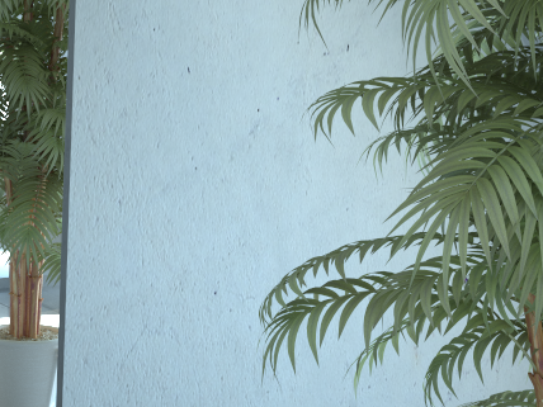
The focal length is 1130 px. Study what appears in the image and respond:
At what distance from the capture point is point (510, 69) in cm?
184

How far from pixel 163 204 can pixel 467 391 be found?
42.7 inches

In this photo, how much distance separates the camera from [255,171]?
8.75 ft

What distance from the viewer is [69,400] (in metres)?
2.44

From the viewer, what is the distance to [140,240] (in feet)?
8.21

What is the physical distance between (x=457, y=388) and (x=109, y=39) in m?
1.37

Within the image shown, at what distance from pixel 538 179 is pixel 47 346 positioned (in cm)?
134

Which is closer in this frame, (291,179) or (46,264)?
(46,264)

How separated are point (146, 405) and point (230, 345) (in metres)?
0.25

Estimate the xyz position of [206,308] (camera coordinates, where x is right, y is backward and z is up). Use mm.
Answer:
(-152, -2621, -243)

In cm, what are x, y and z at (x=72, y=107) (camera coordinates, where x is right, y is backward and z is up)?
(-42, -237, 21)

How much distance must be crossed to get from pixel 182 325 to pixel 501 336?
98 centimetres

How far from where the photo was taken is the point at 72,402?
2.44 meters

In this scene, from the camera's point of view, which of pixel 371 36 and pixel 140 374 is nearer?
pixel 140 374

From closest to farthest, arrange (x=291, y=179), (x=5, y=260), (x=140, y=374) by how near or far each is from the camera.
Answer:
(x=5, y=260), (x=140, y=374), (x=291, y=179)

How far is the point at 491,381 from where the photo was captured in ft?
10.4

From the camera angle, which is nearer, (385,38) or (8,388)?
(8,388)

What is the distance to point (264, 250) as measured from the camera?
270cm

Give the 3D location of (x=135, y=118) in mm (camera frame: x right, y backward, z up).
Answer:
(-300, -2465, 187)

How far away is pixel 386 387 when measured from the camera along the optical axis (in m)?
2.96

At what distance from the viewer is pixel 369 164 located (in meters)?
2.87

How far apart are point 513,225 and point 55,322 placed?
1312 mm

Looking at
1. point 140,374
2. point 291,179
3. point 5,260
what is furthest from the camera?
point 291,179
